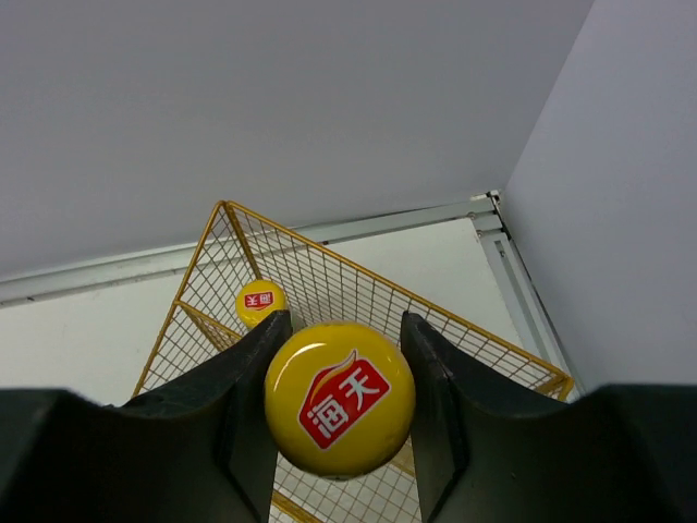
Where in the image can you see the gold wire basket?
(328,272)

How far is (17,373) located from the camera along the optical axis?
0.490m

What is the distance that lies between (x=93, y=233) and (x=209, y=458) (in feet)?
1.742

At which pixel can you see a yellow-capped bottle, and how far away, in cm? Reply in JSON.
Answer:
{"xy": [339, 398], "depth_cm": 9.3}

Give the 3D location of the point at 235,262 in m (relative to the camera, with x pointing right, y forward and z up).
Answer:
(-0.141, 0.556, -0.003)

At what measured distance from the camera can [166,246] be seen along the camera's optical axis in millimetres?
568

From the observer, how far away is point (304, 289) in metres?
0.506

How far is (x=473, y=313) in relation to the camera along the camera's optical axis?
50.8 centimetres

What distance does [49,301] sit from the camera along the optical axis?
1.746 feet

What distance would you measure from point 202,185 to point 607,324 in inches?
17.88

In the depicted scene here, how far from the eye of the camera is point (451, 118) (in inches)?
18.10

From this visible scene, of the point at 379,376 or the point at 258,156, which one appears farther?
the point at 258,156

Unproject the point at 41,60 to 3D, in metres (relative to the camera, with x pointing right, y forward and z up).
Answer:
(-0.228, 0.320, 0.150)

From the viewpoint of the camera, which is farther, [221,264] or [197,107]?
[221,264]

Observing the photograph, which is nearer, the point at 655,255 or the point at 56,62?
the point at 56,62

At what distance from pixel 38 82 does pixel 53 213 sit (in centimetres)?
17.9

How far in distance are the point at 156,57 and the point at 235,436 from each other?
34.3cm

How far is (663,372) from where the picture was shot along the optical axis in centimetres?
37.4

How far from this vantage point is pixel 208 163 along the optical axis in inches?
17.73
